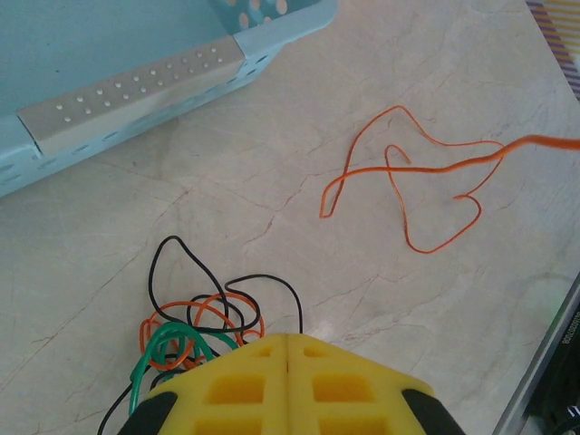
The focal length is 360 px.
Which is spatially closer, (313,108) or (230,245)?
(230,245)

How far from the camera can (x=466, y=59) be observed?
1.141 ft

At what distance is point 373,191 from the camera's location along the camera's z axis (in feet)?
0.867

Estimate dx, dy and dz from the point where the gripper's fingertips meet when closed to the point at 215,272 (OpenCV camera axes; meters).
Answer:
(-0.040, -0.005, 0.109)

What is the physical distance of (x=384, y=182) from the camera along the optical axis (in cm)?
27.0

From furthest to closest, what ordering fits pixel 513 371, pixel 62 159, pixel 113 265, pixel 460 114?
1. pixel 460 114
2. pixel 513 371
3. pixel 113 265
4. pixel 62 159

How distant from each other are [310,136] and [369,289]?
0.114 metres

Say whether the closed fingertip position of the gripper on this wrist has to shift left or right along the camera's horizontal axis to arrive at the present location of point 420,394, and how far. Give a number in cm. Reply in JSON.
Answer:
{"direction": "right", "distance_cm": 2.3}

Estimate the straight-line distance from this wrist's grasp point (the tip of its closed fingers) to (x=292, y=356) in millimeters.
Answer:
18

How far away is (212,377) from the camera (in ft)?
0.227

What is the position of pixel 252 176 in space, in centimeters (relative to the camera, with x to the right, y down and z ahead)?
(-2.0, -2.6, 22.3)

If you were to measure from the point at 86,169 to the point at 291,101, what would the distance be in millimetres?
136

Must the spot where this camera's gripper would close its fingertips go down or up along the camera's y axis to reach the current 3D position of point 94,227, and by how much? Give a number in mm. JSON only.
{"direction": "up", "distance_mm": 31}

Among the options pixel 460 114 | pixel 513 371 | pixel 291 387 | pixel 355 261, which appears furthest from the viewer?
pixel 460 114

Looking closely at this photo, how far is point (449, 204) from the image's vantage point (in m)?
0.299

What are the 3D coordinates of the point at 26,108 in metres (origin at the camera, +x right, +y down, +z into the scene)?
(-0.075, -0.032, 0.102)

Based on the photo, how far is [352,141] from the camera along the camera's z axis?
0.264 m

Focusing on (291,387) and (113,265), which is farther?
(113,265)

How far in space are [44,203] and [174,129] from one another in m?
0.077

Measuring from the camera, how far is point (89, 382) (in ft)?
0.545

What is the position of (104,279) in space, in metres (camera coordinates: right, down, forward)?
(-0.090, 0.030, 0.177)

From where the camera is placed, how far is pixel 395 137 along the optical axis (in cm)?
28.5

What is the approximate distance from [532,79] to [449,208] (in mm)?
229

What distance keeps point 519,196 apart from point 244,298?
11.74 inches

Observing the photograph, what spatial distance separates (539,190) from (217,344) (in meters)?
0.357

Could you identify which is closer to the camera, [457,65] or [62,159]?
[62,159]

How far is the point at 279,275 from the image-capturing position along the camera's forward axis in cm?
21.9
